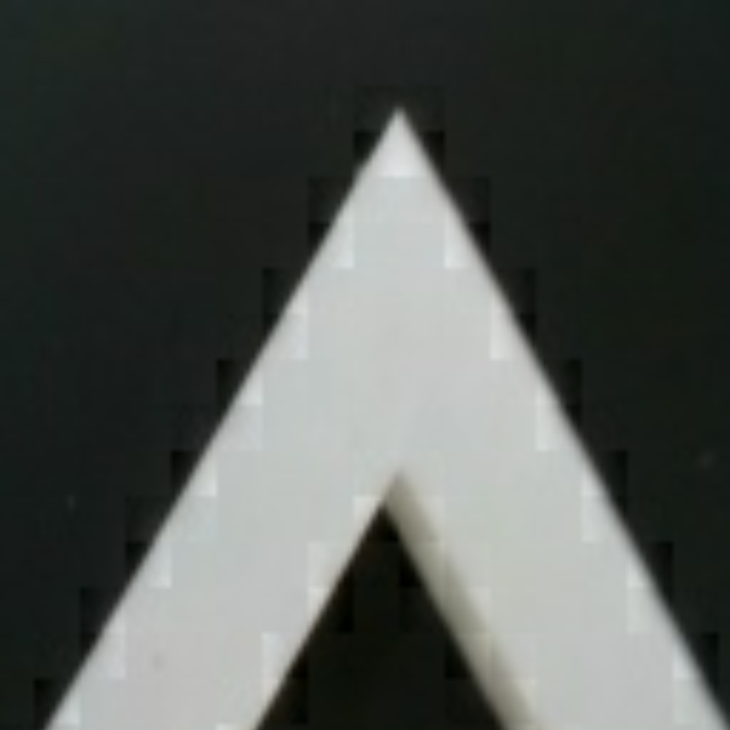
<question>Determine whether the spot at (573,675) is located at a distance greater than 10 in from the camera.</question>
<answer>No</answer>
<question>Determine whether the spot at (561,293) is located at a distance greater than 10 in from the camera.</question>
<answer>No</answer>
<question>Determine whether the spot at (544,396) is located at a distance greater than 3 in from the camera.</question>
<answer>Yes</answer>
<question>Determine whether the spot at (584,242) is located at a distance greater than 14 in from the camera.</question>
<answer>No</answer>
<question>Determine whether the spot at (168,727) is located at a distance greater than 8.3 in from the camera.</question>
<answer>No</answer>
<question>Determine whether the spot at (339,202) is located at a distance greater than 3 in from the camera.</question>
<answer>Yes</answer>
